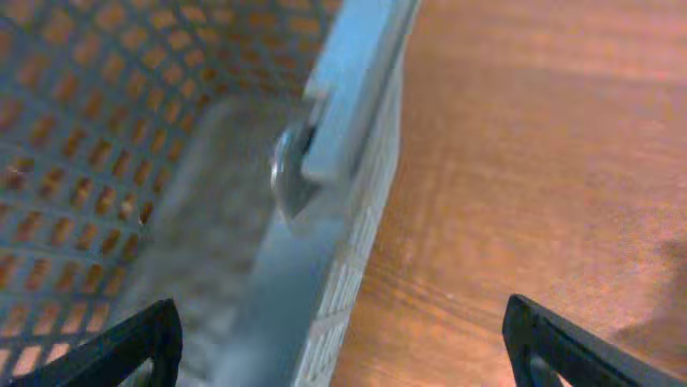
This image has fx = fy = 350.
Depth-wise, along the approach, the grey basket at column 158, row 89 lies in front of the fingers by 0.272 m.
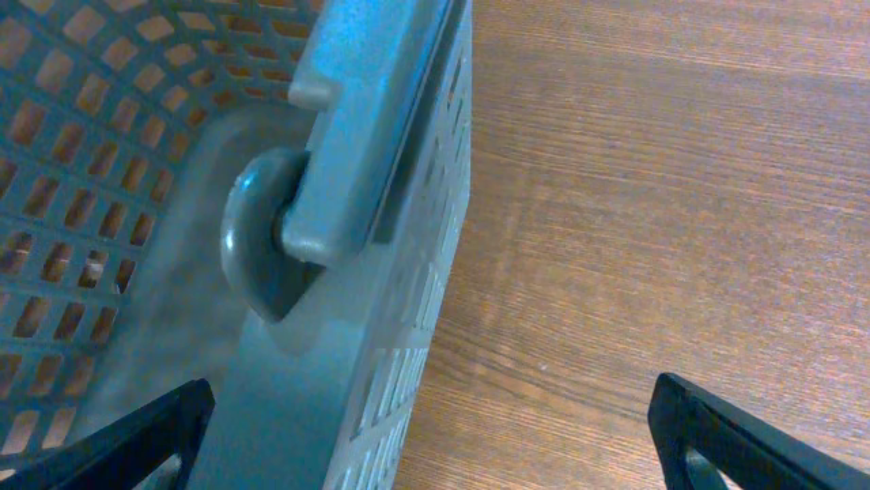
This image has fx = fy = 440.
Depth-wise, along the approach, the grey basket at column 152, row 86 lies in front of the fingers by 0.269 m.
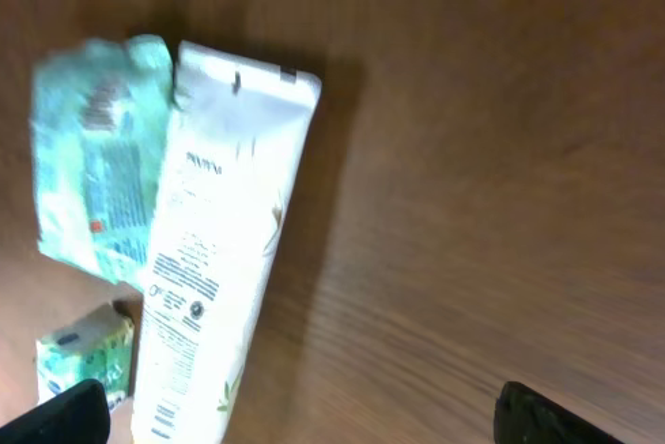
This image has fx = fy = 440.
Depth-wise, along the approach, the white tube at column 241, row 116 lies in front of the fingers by 0.095 m.
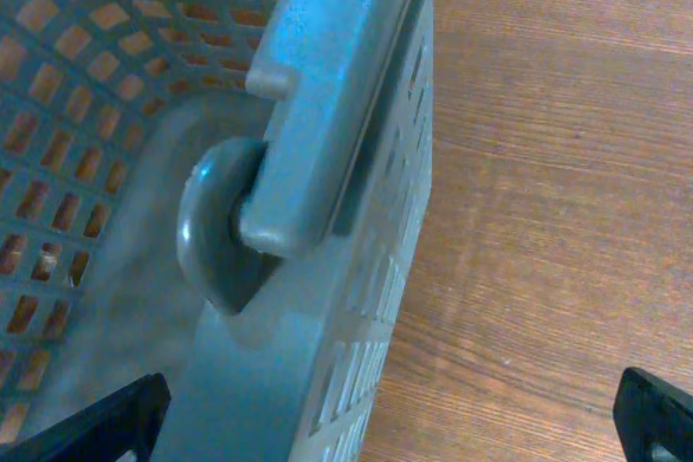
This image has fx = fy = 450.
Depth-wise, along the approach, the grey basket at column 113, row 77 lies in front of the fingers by 0.265 m.
